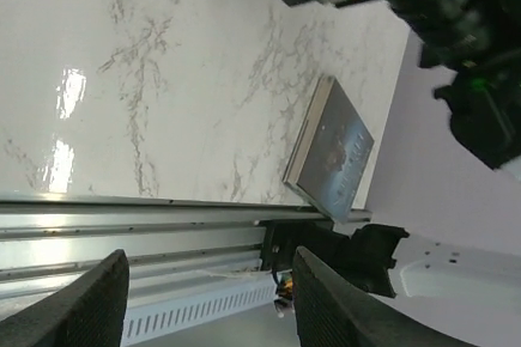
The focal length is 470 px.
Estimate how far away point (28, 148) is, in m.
0.31
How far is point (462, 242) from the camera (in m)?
0.82
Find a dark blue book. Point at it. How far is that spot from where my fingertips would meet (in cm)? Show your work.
Where the fingertips would meet: at (207, 260), depth: about 14.9 cm
Dark blue book: at (334, 142), depth: about 64.2 cm
Ahead = object depth - fingertip depth = 64.2 - 14.9 = 49.3 cm
Right of the fingertips: about 16.8 cm
Down from the fingertips: about -9.8 cm
Straight-line distance = sqrt(ahead^2 + right^2 + down^2) = sqrt(49.3^2 + 16.8^2 + (-9.8)^2) = 53.0 cm
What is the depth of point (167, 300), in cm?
46.3
